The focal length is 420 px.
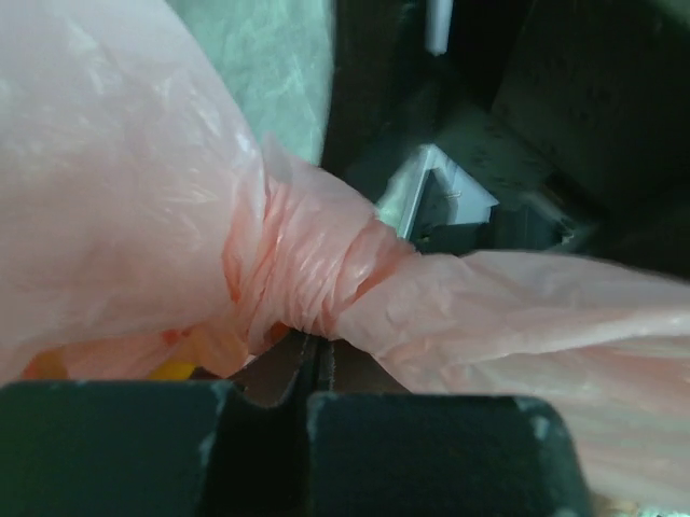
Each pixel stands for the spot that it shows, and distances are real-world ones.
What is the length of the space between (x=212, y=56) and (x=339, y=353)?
213 millimetres

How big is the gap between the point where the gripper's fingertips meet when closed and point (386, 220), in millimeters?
251

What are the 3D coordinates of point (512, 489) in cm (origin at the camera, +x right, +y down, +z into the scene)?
(1.2, 1.6, 2.9)

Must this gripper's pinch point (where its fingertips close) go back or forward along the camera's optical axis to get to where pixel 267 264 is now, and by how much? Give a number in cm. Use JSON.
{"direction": "back", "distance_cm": 4.4}

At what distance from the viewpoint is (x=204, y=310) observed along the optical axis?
0.12 metres

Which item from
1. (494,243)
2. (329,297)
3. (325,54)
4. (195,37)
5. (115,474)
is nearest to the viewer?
(115,474)

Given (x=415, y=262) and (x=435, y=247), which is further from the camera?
(x=435, y=247)

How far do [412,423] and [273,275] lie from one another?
0.250 feet

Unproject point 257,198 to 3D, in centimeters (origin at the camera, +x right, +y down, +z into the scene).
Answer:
(-2.3, -1.6, 11.1)

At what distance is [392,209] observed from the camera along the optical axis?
1.318 feet

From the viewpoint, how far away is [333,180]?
0.404ft

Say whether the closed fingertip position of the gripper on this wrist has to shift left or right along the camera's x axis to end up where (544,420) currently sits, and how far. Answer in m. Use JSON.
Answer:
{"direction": "right", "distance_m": 0.022}

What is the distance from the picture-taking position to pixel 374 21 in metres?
0.09

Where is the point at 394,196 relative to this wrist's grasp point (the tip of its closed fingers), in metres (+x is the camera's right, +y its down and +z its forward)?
(0.054, -0.080, 0.257)

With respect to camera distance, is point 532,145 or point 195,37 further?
point 195,37

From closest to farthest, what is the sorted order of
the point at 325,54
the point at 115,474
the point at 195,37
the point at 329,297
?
1. the point at 115,474
2. the point at 329,297
3. the point at 195,37
4. the point at 325,54

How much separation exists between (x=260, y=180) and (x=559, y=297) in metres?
0.08

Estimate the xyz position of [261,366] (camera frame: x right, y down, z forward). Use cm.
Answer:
(-1.7, 2.2, 8.8)

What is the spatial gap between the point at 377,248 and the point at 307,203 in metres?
0.02

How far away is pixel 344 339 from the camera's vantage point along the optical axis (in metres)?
0.10

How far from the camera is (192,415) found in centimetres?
3.3

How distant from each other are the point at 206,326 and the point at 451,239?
1.067 feet

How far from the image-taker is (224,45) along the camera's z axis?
24.7cm

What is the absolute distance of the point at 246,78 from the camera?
0.26 meters

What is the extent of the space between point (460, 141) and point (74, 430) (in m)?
0.13

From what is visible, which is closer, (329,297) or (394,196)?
(329,297)

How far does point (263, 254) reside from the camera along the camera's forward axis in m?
0.11
